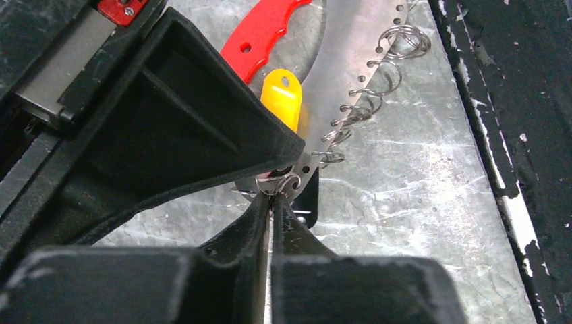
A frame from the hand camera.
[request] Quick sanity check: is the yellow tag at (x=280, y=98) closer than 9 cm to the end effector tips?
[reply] Yes.
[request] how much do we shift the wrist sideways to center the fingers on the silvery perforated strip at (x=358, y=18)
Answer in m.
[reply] Right 0.050 m.
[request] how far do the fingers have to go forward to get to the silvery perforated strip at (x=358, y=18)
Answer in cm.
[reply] 9.9 cm.
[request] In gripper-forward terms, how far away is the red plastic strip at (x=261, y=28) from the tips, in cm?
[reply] 9.4 cm.
